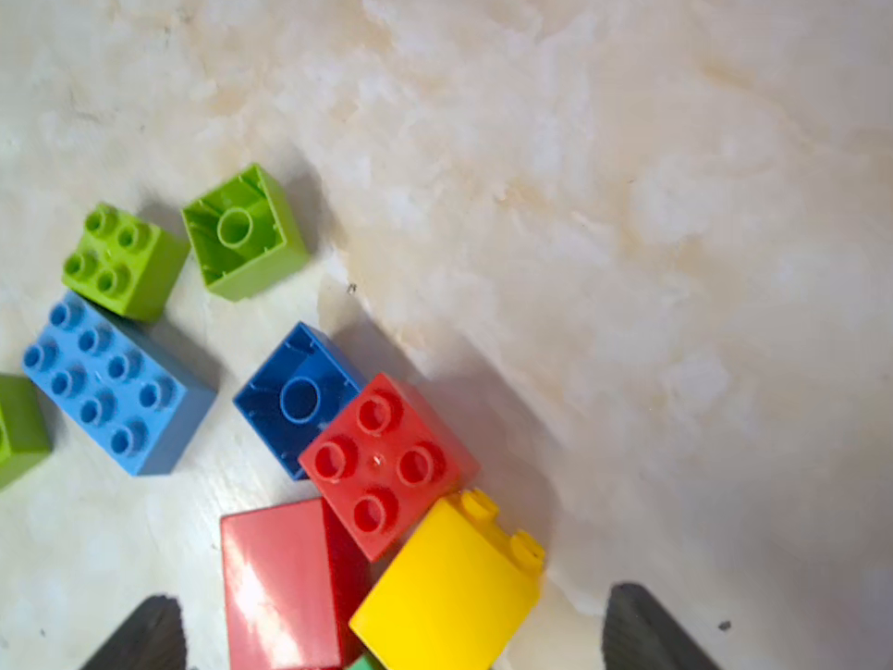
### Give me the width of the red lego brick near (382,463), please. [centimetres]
3.5 centimetres.

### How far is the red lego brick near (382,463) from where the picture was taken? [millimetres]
159 millimetres.

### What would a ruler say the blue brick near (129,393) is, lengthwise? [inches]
2.6 inches.

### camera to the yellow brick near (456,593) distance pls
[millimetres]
153 millimetres.

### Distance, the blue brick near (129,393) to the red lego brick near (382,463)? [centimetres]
9.8 centimetres.

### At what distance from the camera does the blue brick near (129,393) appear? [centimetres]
20.7 centimetres.

